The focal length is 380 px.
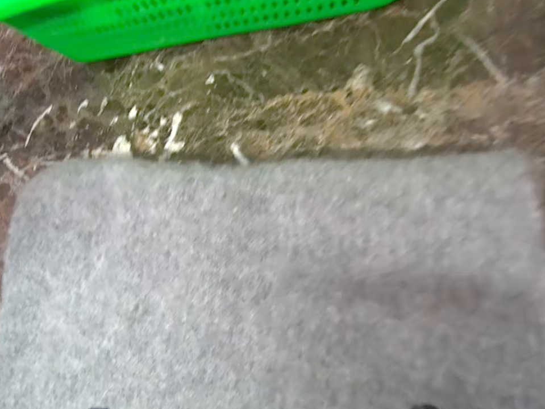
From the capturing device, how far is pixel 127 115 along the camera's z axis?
12.12 inches

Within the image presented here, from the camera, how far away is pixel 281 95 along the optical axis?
25.7 centimetres

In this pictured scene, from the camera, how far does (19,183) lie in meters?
0.334

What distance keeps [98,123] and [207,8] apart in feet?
0.456

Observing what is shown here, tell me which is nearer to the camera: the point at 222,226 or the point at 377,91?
the point at 222,226

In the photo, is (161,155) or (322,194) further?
(161,155)

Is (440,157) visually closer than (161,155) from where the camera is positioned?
Yes

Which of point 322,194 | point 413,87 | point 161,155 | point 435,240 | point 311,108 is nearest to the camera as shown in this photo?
point 435,240

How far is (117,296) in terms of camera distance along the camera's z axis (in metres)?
0.217

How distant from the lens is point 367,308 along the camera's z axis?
0.579 feet

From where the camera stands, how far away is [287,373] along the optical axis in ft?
0.580

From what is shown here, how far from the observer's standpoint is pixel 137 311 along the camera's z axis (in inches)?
8.26

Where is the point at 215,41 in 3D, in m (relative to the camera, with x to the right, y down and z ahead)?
(-0.045, -0.117, 0.296)

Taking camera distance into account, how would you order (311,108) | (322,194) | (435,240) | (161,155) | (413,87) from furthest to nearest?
(161,155), (311,108), (413,87), (322,194), (435,240)

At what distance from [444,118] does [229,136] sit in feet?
0.434

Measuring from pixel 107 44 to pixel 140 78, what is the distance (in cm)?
3.3

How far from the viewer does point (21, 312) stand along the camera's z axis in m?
0.246

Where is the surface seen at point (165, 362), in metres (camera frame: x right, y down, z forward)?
(-0.056, 0.077, 0.195)

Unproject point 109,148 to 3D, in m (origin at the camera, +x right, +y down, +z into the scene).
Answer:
(-0.132, -0.042, 0.304)

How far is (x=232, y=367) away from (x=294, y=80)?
0.171 metres

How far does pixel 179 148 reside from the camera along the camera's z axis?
0.276 m

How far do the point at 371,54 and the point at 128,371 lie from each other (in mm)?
223

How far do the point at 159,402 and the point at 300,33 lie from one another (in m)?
0.231
